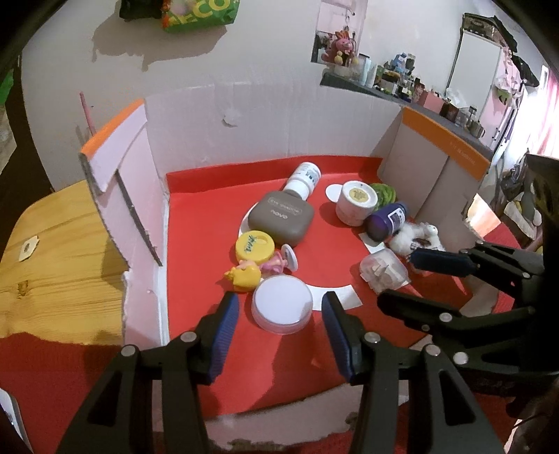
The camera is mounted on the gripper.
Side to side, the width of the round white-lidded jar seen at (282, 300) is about 3.8 centimeters.
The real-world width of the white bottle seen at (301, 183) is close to 2.5 centimeters.
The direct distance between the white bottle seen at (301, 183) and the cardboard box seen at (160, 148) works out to 13.6 centimeters.
